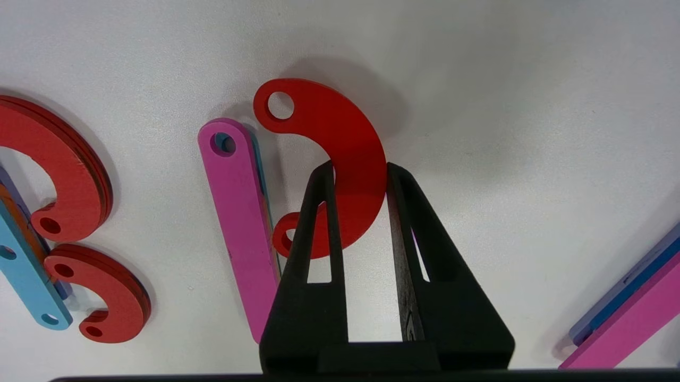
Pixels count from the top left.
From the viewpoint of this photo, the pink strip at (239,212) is 14.5 centimetres away.
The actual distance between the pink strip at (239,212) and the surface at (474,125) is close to 10.0 centimetres.
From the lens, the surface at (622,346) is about 15.9 centimetres away.
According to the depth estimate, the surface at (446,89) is 12.0 centimetres from the camera.
